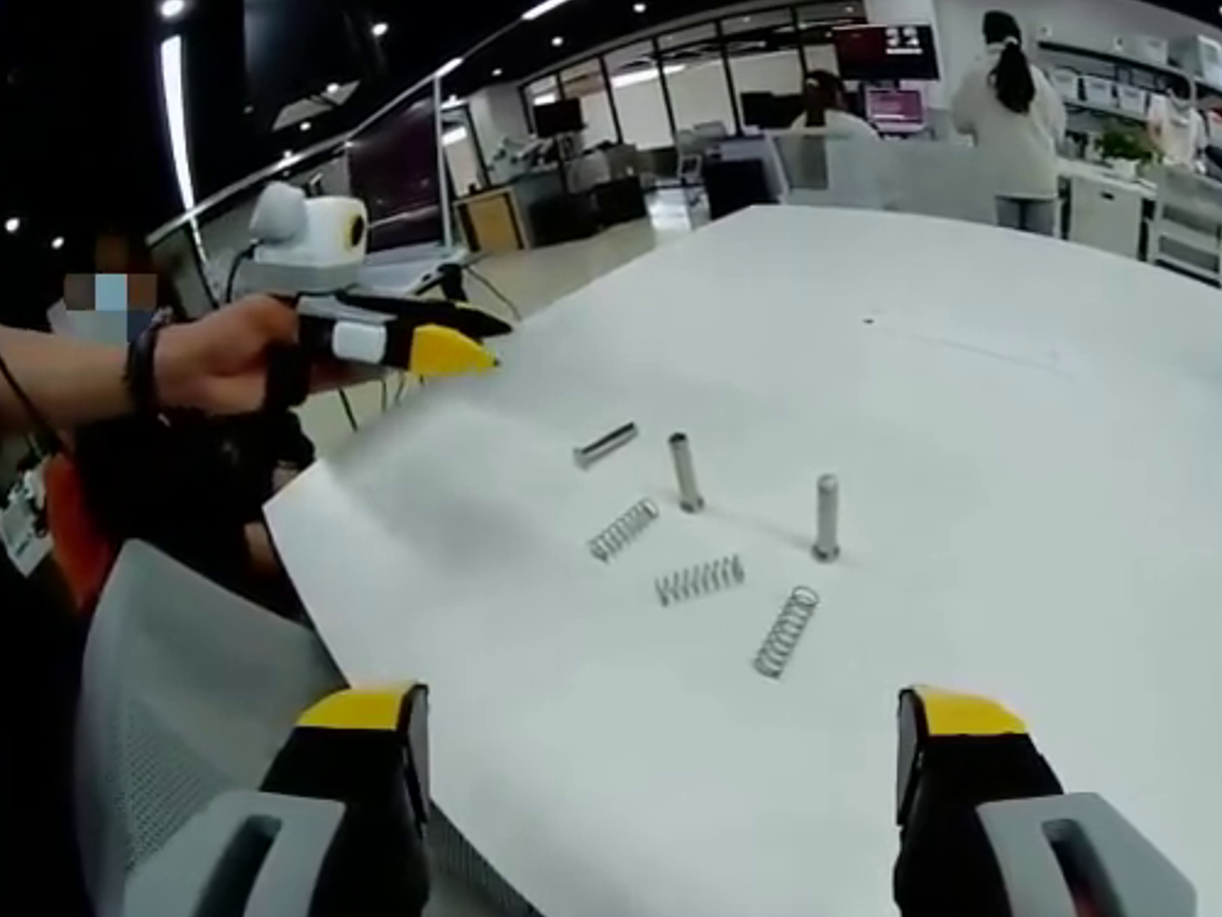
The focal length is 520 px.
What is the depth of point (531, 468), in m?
0.439
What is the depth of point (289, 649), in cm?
30.4
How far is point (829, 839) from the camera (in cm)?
17.3
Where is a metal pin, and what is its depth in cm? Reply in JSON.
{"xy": [678, 441], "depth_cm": 32.7}
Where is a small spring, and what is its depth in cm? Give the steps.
Position in the image: (614, 539)
Edge pixels: (595, 553), (655, 504)
Span in the image = sqrt((655 - 595)^2 + (553 - 504)^2) = 77 px
True span ≈ 5.6 cm
Depth = focal length * true span / span in the image = 520 * 5.6 / 77 = 37.8 cm
